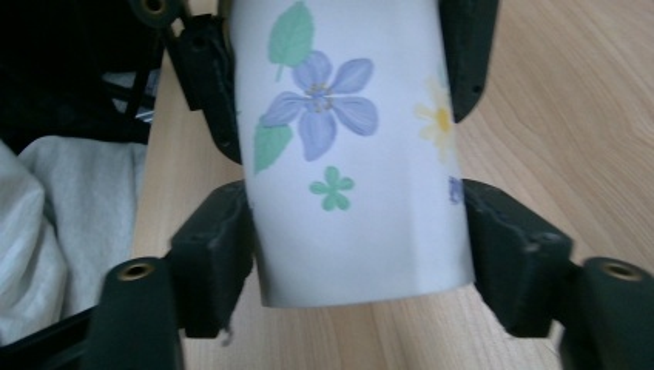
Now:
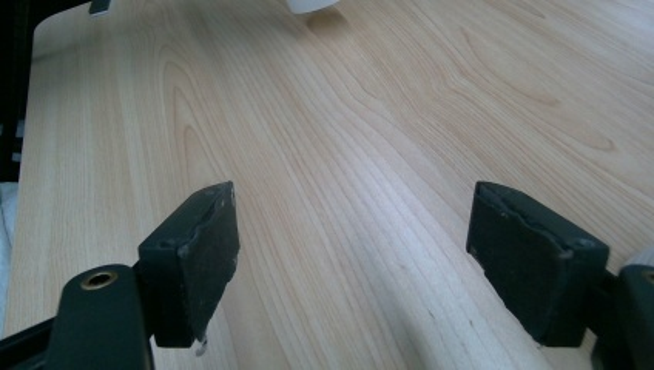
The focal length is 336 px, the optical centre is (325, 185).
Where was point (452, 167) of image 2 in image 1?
[632, 239]
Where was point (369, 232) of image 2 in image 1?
hidden
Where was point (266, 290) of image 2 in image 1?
[386, 333]
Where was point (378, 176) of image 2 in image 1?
hidden
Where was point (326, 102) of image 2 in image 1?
[471, 126]
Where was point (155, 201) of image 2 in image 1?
hidden
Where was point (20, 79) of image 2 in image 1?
[158, 47]
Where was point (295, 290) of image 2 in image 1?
[420, 343]
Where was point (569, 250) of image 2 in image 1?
on the gripper
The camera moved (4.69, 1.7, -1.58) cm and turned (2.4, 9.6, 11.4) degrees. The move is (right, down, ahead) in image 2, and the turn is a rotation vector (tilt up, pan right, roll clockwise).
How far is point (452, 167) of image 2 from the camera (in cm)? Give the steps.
Match in image 1: (632, 239)
Lens distortion: small
Corrected for the turn = (632, 239) rotated by (-2.4, -9.6, -11.4) degrees = (548, 196)
Disparity in x = 548 − 452 = 96 px
Pixels from centre = 548 − 325 = 223 px
Depth = (focal length × move right − pixels from centre × move ahead) / disparity = (336 × 4.69 − 223 × (-1.58)) / 96 = (1575.84 − (-352.34)) / 96 = 1928.18 / 96 = 20.1 cm
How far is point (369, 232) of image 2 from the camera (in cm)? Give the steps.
Match in image 1: hidden, so can't triangulate
Depth by eye ≈ 18.2 cm
